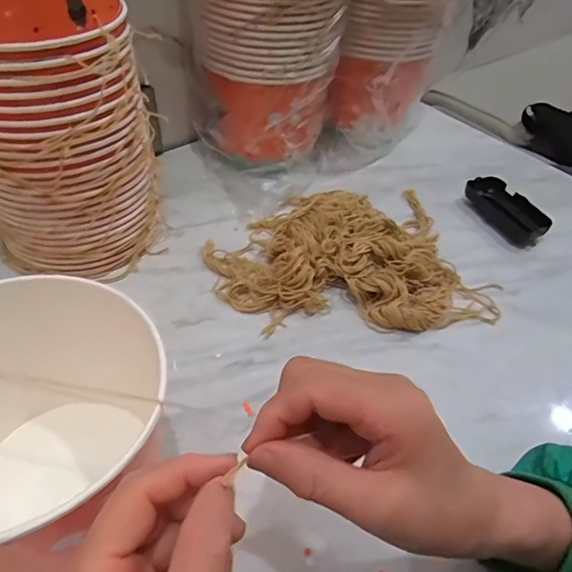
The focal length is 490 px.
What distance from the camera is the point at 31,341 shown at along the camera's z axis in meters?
0.390

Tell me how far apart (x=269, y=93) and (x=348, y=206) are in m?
0.167

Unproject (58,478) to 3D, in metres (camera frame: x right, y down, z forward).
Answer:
(-0.162, 0.138, 0.351)

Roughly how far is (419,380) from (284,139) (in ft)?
1.023

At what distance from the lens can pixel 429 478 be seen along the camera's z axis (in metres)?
0.218

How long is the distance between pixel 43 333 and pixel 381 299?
305 millimetres

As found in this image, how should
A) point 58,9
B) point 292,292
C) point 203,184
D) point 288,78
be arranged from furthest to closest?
point 203,184 > point 288,78 > point 292,292 > point 58,9

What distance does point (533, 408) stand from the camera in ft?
1.380

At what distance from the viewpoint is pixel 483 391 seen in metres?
0.431

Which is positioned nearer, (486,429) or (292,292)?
(486,429)

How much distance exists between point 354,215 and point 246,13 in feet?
0.757

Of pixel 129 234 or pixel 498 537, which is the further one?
pixel 129 234

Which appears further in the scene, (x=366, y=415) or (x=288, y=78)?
(x=288, y=78)

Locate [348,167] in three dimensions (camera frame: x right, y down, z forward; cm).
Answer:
(8.6, -16.2, 67.0)

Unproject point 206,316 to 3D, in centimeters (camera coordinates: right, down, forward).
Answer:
(-7.8, 3.0, 47.7)

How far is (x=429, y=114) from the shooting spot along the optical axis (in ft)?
2.529

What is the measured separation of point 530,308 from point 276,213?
0.298m

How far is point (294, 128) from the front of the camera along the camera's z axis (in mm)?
590

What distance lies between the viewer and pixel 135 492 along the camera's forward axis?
8.02 inches

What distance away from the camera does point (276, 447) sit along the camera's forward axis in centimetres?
22.8

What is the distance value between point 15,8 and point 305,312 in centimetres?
33.2

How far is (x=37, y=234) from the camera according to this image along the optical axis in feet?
1.535

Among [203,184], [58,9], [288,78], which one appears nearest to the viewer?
[58,9]
